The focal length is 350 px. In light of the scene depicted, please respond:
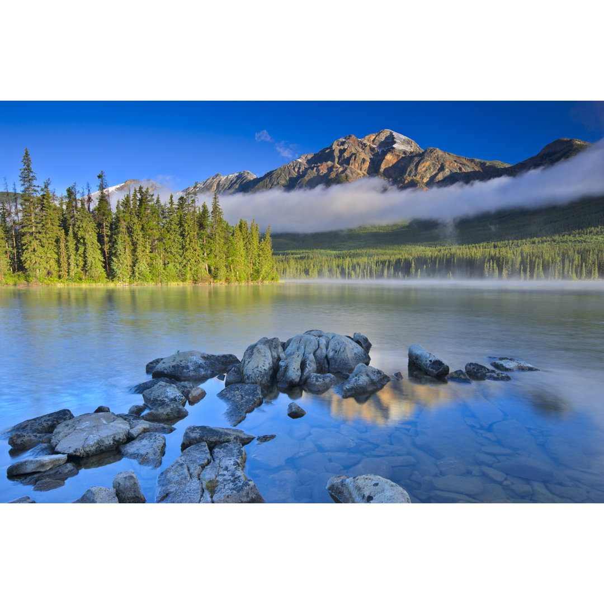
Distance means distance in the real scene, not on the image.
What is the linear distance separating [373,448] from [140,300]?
31204mm

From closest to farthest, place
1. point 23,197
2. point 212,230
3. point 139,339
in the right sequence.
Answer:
point 139,339, point 23,197, point 212,230

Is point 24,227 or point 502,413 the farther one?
point 24,227

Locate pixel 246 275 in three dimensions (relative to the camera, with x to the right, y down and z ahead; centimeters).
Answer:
(-1201, -567, 7575)

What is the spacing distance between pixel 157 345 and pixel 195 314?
392 inches

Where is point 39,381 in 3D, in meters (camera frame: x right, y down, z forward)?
(-7.10, 2.16, 9.40)

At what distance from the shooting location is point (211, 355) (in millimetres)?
10812

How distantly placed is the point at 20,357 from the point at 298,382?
9881mm

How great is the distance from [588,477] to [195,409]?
678cm

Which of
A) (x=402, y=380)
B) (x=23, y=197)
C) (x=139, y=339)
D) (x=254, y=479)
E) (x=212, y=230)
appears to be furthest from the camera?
(x=212, y=230)

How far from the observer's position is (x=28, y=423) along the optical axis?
249 inches

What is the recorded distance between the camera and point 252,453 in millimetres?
5488

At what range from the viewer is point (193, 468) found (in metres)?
4.75

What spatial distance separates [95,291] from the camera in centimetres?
4519

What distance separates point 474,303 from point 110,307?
3362 cm

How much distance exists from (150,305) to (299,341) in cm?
2161

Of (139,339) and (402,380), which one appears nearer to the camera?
(402,380)

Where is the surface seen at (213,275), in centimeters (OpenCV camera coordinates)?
(-1735, -512, 6844)

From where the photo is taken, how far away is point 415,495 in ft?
14.6

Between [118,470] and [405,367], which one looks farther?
[405,367]

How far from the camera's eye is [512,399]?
7992 mm

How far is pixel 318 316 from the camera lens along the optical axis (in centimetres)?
2380

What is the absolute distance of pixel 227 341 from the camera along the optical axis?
15109 mm
